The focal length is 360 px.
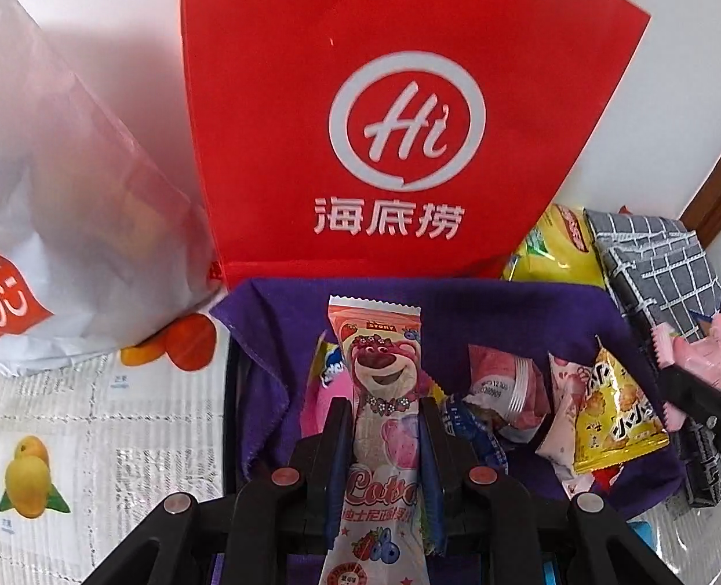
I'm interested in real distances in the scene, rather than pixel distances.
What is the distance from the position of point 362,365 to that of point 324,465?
1.67 inches

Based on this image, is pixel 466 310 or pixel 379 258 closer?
pixel 379 258

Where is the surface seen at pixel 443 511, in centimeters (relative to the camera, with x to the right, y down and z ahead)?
(1.7, 4.6, 6.3)

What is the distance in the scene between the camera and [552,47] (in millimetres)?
129

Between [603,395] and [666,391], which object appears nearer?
[666,391]

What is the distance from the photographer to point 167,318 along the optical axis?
244mm

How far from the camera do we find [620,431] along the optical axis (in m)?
0.172

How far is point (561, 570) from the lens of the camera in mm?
49

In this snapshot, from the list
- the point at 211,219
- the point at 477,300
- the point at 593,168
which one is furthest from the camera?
the point at 593,168

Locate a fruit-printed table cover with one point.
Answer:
[69, 437]

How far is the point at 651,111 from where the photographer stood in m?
0.272

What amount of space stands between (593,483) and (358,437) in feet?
0.734

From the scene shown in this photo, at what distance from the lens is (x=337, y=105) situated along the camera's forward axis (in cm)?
15.9

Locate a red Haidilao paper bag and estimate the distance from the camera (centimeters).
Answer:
[388,88], 15.4 centimeters

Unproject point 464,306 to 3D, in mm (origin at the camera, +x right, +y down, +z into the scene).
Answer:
(83, 11, 276)

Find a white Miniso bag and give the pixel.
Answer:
(40, 204)

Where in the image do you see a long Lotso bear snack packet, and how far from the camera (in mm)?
(381,379), 111 mm

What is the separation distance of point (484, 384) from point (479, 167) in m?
0.128

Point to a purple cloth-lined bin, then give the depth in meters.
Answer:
[284,321], 0.255 meters

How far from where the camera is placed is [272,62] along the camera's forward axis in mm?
134

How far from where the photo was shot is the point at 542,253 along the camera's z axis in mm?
299

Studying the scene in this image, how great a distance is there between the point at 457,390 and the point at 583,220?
26.1 cm
